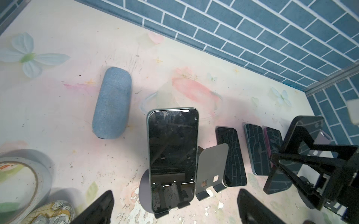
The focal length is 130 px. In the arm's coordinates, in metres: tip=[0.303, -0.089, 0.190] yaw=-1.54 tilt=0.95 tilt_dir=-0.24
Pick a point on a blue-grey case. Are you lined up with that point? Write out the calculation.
Blue-grey case: at (111, 102)
Spot straight below the gripper: (149, 191)
Error right in the picture: about -0.078 m
Error up in the picture: about 0.150 m
Picture right, in the arm's axes = (cos(yaw), sin(yaw)) = (cos(-1.54), sin(-1.54)) = (0.031, -1.000)
Picture up, in the arm's axes = (-sin(yaw), cos(yaw)) = (1.000, 0.031)
Move = error right * picture right + error up * picture up = -0.078 * (0.031, -1.000) + 0.150 * (1.000, 0.031) = (0.148, 0.083) m
Goal = tip + move = (0.303, -0.089) + (0.148, 0.083) = (0.451, -0.006) m
Distance to move = sqrt(0.148^2 + 0.083^2) = 0.170 m
Lined up (within 0.02 m)? 0.170 >= 0.02, so no
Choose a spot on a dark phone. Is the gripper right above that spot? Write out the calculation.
Dark phone: at (172, 155)
Spot straight below the gripper: (149, 191)
Error right in the picture: about 0.021 m
Error up in the picture: about 0.041 m
Picture right, in the arm's axes = (cos(yaw), sin(yaw)) = (cos(-1.54), sin(-1.54)) = (0.031, -1.000)
Picture up, in the arm's axes = (-sin(yaw), cos(yaw)) = (1.000, 0.031)
Move = error right * picture right + error up * picture up = 0.021 * (0.031, -1.000) + 0.041 * (1.000, 0.031) = (0.042, -0.020) m
Goal = tip + move = (0.303, -0.089) + (0.042, -0.020) = (0.345, -0.109) m
Distance to move = sqrt(0.042^2 + (-0.020)^2) = 0.047 m
Lined up (within 0.02 m)? 0.047 >= 0.02, so no
